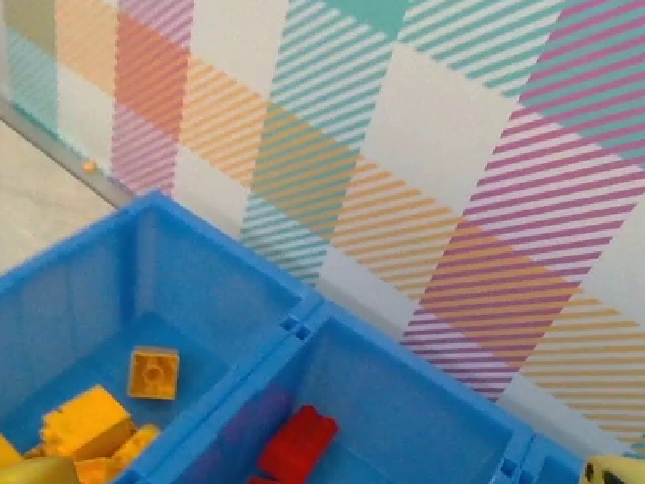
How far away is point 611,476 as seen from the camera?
83 millimetres

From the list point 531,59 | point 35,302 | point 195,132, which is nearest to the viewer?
point 531,59

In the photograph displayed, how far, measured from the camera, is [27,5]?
0.613 m

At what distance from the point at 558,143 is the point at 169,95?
334 mm

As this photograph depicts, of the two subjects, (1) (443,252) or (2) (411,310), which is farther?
(2) (411,310)

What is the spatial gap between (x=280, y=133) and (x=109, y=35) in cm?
20.1

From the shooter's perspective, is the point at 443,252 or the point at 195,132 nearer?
the point at 443,252

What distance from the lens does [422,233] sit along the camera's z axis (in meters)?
0.448

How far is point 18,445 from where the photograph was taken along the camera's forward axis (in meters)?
0.400

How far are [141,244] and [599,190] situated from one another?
1.015 feet

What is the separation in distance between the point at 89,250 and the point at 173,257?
0.229ft

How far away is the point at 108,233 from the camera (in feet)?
1.372

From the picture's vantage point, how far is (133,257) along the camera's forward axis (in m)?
0.456

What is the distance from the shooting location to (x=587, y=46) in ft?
1.095

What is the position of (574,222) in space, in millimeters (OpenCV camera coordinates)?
(154, -12, 378)

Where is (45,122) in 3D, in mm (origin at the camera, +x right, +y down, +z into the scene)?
(-306, -132, 685)

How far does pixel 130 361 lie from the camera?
1.532ft

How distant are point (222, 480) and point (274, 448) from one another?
0.130 ft

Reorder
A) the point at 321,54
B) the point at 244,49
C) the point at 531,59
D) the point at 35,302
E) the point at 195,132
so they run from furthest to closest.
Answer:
1. the point at 195,132
2. the point at 244,49
3. the point at 321,54
4. the point at 35,302
5. the point at 531,59

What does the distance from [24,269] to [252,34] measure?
0.232 m

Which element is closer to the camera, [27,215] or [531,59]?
[531,59]

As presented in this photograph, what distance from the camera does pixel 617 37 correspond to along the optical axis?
32.3 cm

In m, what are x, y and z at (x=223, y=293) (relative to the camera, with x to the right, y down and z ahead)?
(-0.071, 0.037, 0.447)
